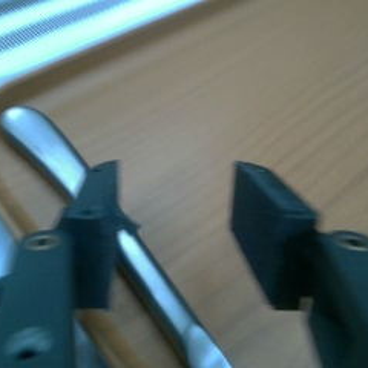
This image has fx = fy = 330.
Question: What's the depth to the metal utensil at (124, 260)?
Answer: 11.1 cm, roughly.

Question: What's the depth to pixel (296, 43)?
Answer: 21.1 cm, roughly.

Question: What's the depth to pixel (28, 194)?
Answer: 11.5 cm, roughly.

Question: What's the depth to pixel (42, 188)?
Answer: 11.8 cm, roughly.

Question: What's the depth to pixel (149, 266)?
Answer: 11.1 cm, roughly.

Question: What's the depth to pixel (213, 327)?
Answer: 11.5 cm, roughly.

